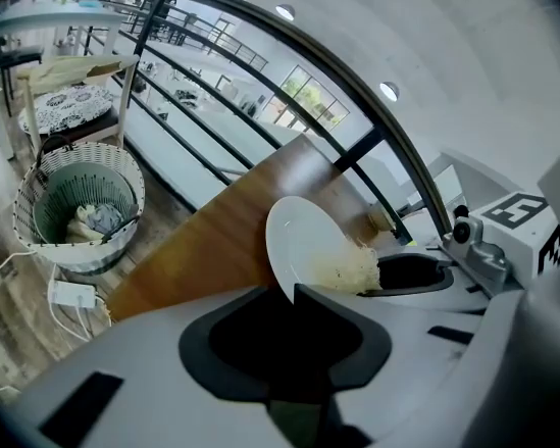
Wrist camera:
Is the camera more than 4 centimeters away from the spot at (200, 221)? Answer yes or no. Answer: yes
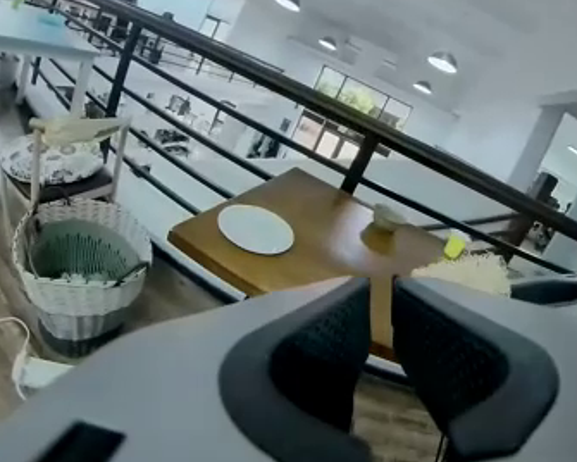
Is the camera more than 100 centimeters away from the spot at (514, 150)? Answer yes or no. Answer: yes
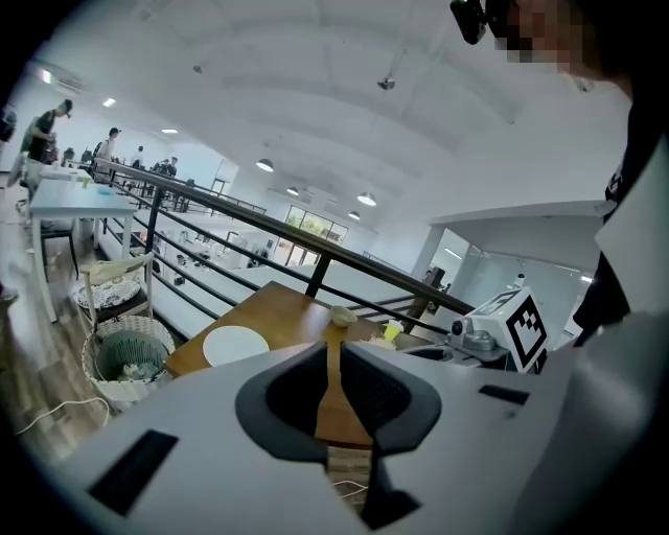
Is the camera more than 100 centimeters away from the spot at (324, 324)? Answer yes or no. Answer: no
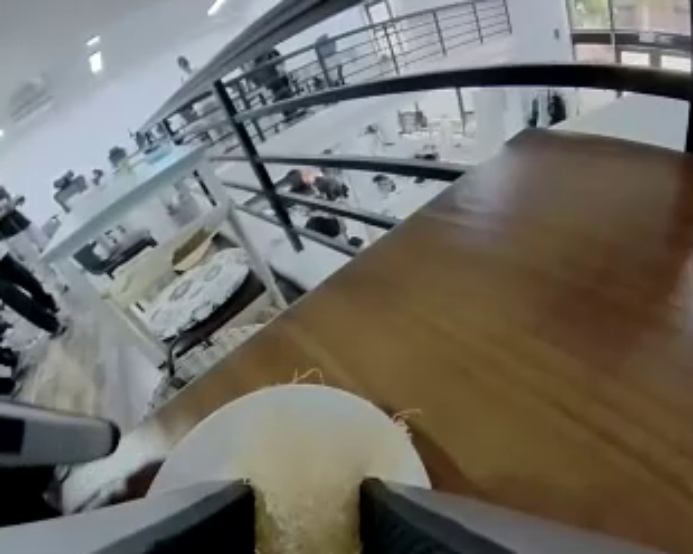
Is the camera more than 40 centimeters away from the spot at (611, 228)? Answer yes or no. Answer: no
